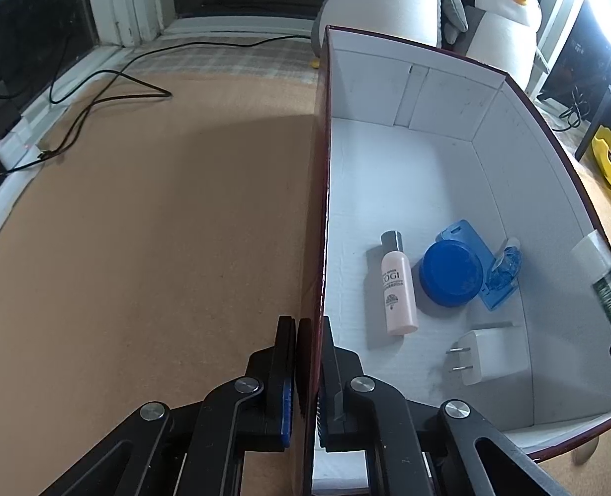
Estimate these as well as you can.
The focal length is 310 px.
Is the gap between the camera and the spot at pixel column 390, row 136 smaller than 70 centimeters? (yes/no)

Yes

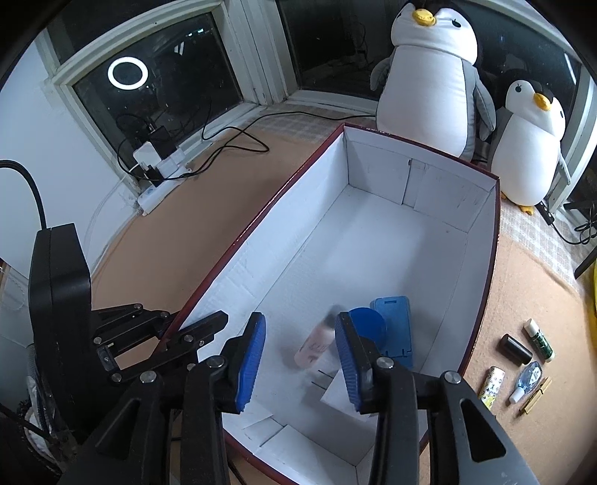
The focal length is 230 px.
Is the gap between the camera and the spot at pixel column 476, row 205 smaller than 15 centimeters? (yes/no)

No

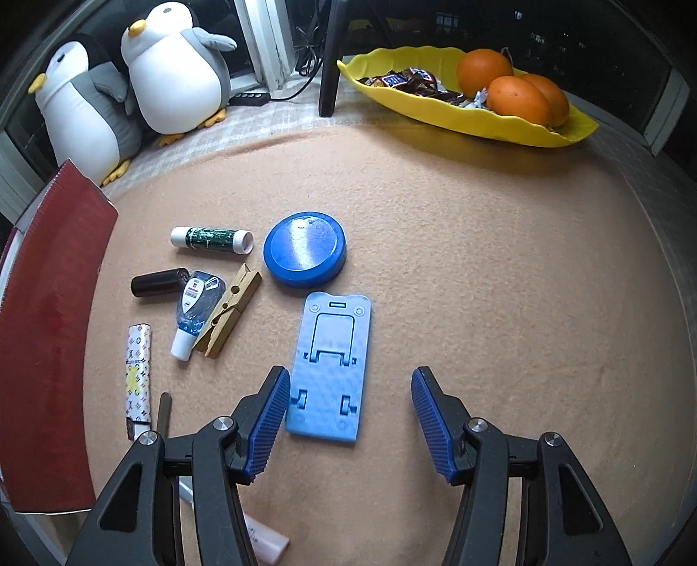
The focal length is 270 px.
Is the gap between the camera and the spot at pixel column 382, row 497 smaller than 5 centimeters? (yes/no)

No

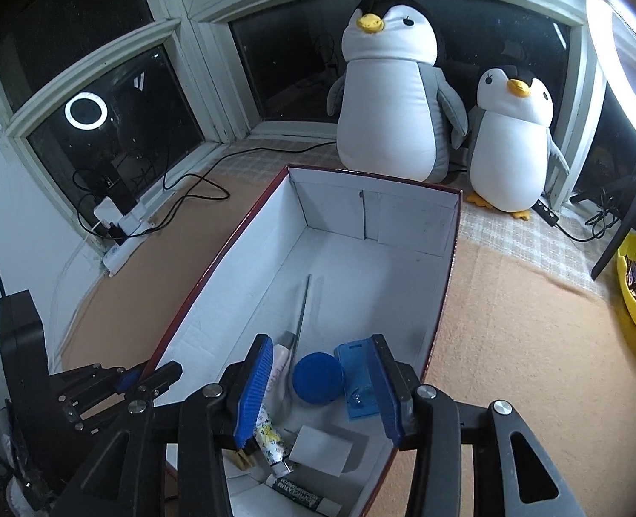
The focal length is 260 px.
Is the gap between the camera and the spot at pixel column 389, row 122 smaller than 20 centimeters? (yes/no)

No

